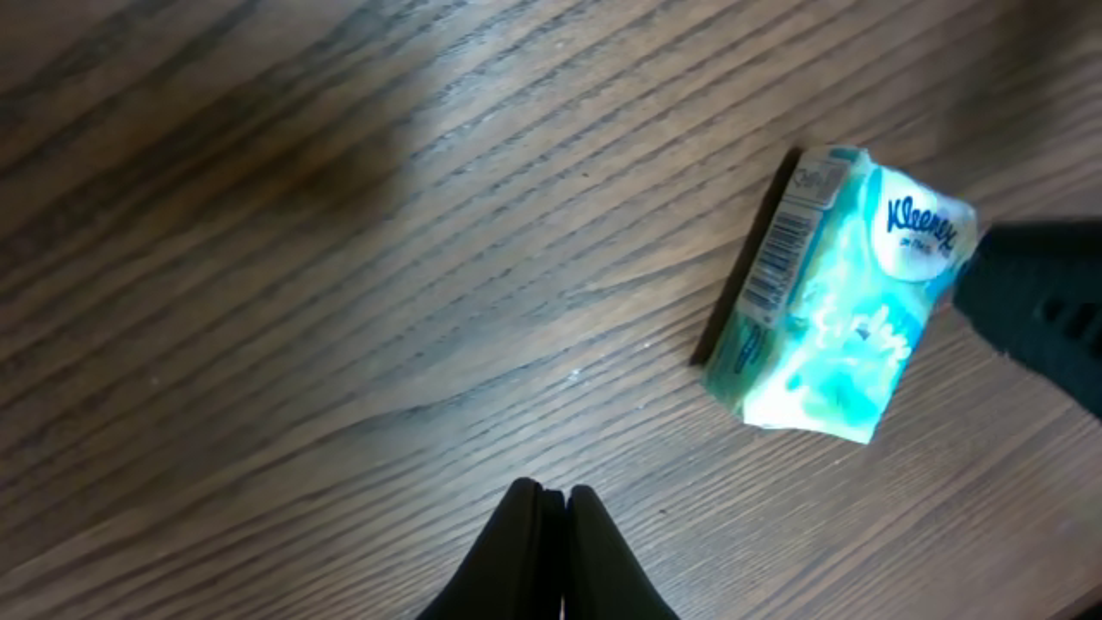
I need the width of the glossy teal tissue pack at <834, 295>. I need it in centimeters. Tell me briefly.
Edge to edge, the glossy teal tissue pack at <834, 295> spans 5.6 centimeters.

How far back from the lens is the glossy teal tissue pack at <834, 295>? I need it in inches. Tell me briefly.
The camera sees the glossy teal tissue pack at <834, 295> at a depth of 5.8 inches.

